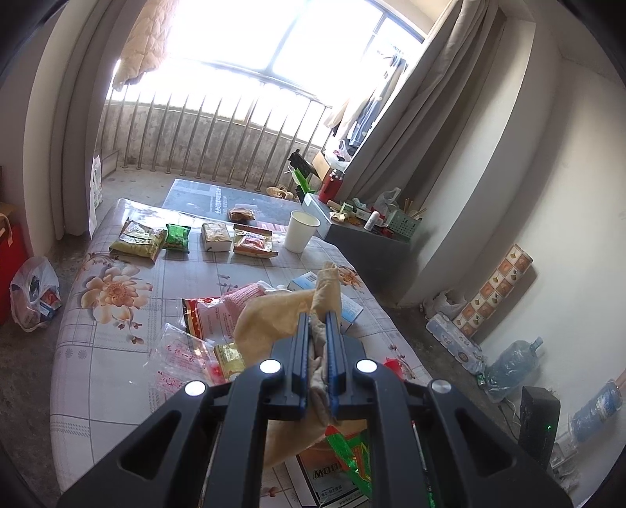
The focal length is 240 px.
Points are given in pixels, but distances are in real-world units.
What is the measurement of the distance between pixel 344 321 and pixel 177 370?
26.6cm

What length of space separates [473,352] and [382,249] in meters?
0.925

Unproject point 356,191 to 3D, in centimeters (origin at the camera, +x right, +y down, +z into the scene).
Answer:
(24.6, -41.7, 134.2)

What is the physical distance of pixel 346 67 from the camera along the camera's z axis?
1648 mm

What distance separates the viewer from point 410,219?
1.254 m

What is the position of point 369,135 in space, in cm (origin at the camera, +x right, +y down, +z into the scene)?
(28.5, -65.8, 109.8)

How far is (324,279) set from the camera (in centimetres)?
12.9

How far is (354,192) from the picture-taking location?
1348 mm

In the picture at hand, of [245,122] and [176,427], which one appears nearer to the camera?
[176,427]

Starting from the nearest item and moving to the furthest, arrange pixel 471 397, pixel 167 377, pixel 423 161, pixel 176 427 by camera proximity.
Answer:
pixel 176 427 < pixel 167 377 < pixel 471 397 < pixel 423 161

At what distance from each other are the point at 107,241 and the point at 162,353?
28.6cm

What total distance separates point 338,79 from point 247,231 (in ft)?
6.654

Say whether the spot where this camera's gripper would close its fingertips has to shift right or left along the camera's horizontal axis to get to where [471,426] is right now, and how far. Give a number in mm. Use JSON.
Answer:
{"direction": "right", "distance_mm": 44}

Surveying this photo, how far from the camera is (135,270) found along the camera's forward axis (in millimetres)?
321

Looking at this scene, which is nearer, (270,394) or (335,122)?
(270,394)

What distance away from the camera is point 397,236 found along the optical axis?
1270mm

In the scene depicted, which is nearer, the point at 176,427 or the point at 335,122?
the point at 176,427

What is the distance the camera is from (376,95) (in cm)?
137.5

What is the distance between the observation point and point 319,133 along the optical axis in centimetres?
195.8

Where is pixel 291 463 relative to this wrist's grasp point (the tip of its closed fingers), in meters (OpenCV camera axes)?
(-0.024, 0.183, 0.063)

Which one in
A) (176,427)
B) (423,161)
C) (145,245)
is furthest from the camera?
(423,161)

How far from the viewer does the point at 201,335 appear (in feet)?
0.925

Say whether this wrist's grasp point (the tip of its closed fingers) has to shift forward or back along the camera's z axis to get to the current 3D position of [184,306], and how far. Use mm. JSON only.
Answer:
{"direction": "forward", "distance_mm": 172}

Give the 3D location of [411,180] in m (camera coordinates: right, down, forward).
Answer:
(0.637, -0.537, 1.413)

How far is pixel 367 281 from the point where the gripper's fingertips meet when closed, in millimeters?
1276

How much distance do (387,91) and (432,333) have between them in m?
1.693

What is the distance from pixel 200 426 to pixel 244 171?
2199mm
